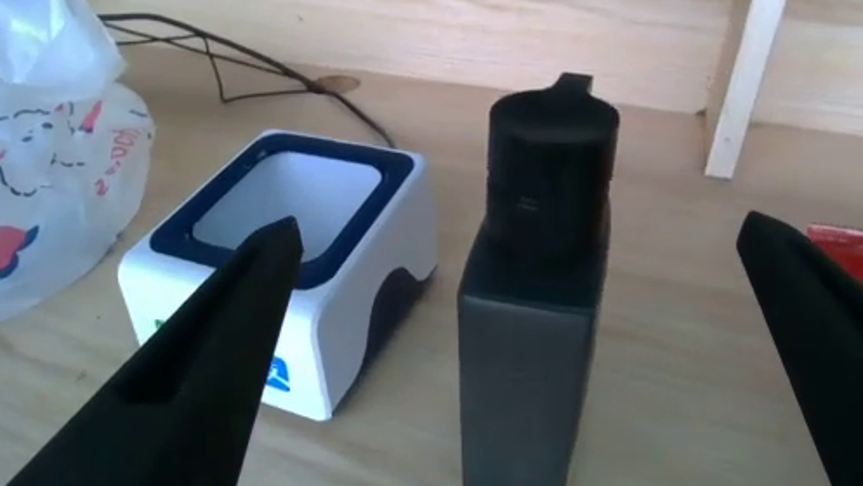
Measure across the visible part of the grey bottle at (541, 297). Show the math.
Actual size ≈ 3.2 cm
Edges: (461, 286), (597, 306)
Apparent size = sqrt((597 - 461)^2 + (306 - 286)^2) = 137 px
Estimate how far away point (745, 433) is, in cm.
22.1
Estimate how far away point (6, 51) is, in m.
0.366
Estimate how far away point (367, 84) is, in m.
0.517
